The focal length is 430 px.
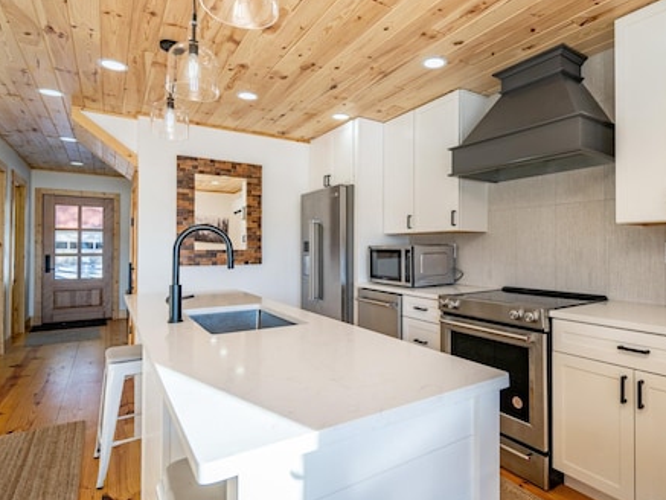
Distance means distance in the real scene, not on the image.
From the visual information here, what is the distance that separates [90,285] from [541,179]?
279 inches

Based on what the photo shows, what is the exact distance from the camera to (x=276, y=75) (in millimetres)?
3010

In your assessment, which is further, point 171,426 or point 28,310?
point 28,310

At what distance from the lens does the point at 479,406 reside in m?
1.05

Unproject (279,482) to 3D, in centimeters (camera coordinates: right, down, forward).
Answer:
(-9, 41, 78)

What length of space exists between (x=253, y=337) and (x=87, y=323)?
664cm

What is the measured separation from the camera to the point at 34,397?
3.79 m

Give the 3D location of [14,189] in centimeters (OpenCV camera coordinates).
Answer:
(-405, -78, 605)

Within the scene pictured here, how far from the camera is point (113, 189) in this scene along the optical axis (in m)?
7.56

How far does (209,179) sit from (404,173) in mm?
1902

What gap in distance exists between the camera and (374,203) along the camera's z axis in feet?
12.7

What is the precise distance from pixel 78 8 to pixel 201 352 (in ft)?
6.45

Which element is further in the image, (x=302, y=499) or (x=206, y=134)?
(x=206, y=134)

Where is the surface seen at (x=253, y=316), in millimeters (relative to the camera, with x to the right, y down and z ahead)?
(-420, 365, 2432)

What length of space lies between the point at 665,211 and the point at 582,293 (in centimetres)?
81

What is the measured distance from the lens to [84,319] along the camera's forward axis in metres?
7.40

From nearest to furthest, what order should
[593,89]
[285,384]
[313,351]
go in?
[285,384] → [313,351] → [593,89]

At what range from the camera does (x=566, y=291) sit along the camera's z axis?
8.51ft

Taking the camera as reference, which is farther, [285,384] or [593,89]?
[593,89]

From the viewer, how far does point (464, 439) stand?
103 cm

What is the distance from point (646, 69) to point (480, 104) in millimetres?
1332

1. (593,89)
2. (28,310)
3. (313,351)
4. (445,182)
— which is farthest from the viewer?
(28,310)

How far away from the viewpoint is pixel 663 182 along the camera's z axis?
72.8 inches
